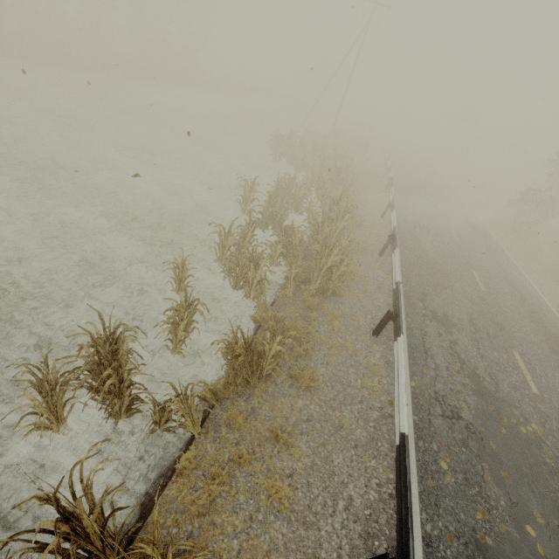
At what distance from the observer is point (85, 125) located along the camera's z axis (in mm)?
15352

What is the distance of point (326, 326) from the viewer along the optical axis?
7.59 meters

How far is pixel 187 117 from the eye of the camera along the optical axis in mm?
22953

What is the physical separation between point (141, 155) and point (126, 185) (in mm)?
3856

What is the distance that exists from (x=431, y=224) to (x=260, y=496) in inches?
662

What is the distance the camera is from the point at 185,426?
469cm

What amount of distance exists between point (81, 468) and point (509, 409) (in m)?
8.59

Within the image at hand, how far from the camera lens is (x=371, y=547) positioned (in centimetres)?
412

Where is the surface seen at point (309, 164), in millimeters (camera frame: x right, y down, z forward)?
(2060, -7853, 19109)

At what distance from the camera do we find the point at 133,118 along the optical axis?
18656mm

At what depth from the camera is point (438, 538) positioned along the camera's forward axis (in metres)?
4.32

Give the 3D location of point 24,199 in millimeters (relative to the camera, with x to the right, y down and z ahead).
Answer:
(-8149, -2558, 8945)

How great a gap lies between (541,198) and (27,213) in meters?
29.2

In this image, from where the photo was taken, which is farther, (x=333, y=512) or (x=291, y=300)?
(x=291, y=300)

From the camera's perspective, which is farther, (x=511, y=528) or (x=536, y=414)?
(x=536, y=414)

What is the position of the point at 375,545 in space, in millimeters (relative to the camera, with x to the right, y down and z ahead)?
(1424, 3959, 4160)

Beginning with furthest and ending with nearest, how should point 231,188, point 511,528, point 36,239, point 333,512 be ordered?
point 231,188
point 36,239
point 511,528
point 333,512

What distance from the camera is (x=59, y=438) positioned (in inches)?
177

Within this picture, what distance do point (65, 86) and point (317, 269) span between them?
23649 mm

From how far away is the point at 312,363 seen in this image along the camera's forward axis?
21.2 feet

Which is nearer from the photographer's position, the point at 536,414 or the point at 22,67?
the point at 536,414

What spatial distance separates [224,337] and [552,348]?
36.1 feet

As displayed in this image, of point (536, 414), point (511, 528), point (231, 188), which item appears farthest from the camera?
point (231, 188)
